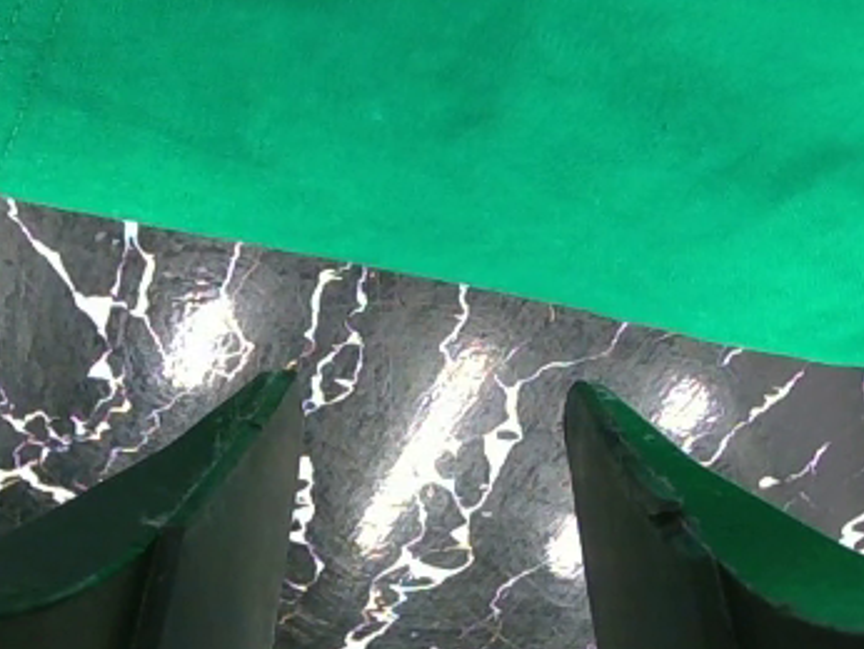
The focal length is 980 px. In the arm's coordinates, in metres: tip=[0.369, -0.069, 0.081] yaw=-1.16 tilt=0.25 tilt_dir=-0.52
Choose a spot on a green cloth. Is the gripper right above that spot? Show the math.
Green cloth: pixel (767, 6)
Where the gripper would land: (383, 194)
Error right in the image ≈ 0.070 m
Error up in the image ≈ 0.036 m
Image right, in the arm's axes = (cos(yaw), sin(yaw)) = (cos(-1.16), sin(-1.16)) = (0.399, -0.917)
Image up, in the arm's axes = (-sin(yaw), cos(yaw)) = (0.917, 0.399)
Move = error right × image right + error up × image up = 0.070 × (0.399, -0.917) + 0.036 × (0.917, 0.399) = (0.061, -0.050) m
Goal = tip + move = (0.369, -0.069) + (0.061, -0.050) = (0.430, -0.119) m
Distance to move = √(0.061² + (-0.050)²) = 0.079 m
Lined up (within 0.02 m)? 0.079 ≥ 0.02, so no
